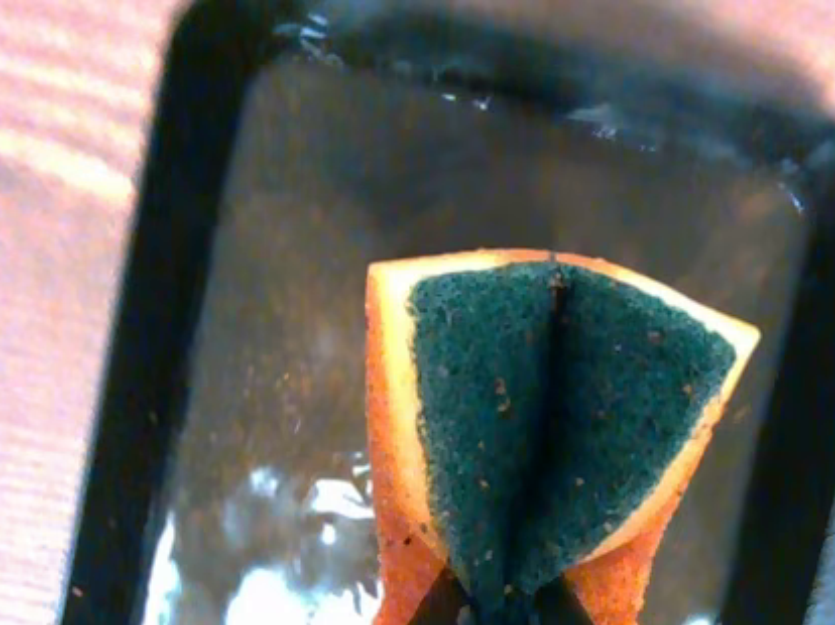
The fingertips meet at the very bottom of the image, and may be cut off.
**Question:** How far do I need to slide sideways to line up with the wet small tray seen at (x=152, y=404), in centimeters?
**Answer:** left by 9.1 centimeters

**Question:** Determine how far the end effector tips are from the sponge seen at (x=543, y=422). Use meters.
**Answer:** 0.029 meters

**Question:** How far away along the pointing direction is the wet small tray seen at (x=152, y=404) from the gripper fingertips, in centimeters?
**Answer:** 8.0 centimeters

